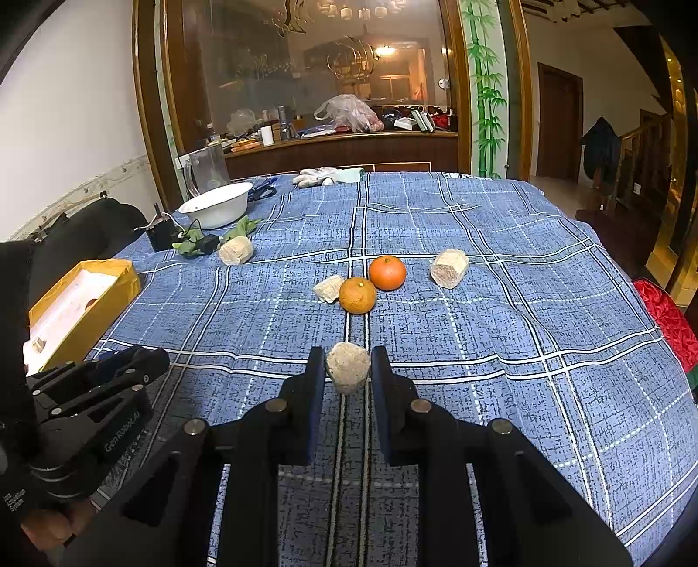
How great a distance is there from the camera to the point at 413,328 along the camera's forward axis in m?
0.209

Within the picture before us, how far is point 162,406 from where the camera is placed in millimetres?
162

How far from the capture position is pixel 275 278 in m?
0.281

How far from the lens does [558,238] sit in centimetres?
27.3

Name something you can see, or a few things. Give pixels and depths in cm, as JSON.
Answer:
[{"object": "beige chunk", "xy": [330, 287], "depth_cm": 23.8}, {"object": "blue plaid tablecloth", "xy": [501, 314], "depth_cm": 20.2}]

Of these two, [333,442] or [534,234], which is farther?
[534,234]

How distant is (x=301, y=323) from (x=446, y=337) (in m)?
0.121

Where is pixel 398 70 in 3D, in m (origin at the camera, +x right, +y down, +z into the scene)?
(0.204, -0.836, 0.765)

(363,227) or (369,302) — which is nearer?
(369,302)

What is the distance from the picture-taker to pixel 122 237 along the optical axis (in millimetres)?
923

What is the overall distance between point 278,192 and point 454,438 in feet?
1.993

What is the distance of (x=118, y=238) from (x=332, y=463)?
1343 mm

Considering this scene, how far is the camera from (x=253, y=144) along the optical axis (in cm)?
90.4

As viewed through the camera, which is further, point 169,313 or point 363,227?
point 363,227

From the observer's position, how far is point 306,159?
883 millimetres

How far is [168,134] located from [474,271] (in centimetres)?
159.7

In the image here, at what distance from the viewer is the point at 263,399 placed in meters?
0.169

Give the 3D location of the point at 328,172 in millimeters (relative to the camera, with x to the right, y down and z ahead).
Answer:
(-41, -276, 597)
